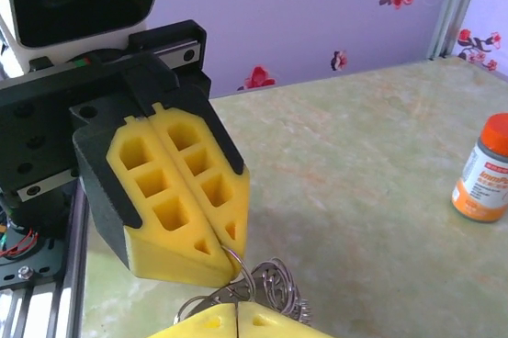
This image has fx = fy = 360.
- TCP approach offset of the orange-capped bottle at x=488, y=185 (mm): 253
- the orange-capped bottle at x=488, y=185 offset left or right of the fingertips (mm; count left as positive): -258
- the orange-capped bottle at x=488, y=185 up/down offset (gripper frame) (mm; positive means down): 81
